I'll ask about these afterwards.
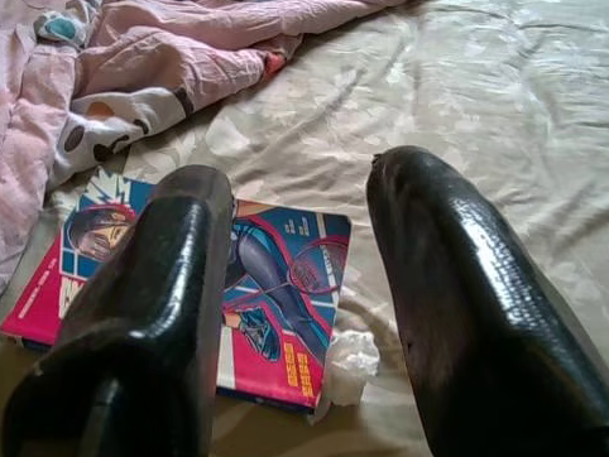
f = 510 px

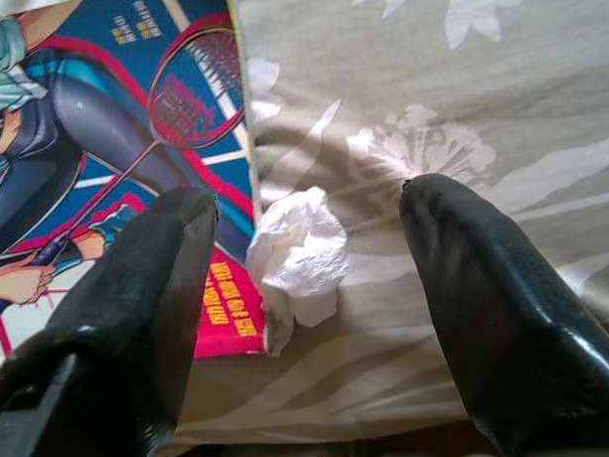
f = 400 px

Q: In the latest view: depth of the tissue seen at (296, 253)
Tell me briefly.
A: About 12.7 cm.
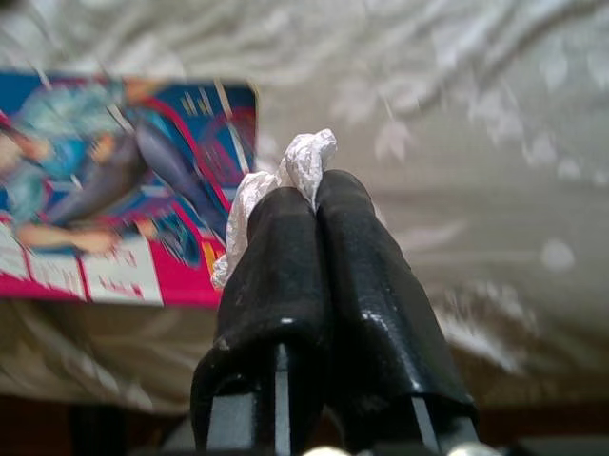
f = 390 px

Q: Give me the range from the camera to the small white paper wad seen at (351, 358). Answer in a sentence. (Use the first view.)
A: That's 29.7 cm.
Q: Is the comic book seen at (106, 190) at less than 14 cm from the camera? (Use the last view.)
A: no
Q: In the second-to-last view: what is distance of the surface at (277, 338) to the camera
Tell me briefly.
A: Estimated at 14.8 cm.
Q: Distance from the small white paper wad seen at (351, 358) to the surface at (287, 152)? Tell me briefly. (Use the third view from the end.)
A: Roughly 22.4 cm.
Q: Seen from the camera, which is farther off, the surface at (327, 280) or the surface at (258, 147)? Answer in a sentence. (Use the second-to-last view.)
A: The surface at (258, 147) is further.
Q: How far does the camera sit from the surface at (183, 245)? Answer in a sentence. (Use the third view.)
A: It's roughly 23.8 cm from the lens.
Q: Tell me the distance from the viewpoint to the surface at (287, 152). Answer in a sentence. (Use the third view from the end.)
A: It's 46.1 cm away.
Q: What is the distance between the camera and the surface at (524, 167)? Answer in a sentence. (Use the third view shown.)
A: The camera is 26.8 cm from the surface at (524, 167).
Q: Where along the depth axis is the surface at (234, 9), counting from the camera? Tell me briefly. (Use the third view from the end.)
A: About 54.9 cm.
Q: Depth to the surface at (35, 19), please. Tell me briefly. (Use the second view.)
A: Estimated at 15.9 cm.
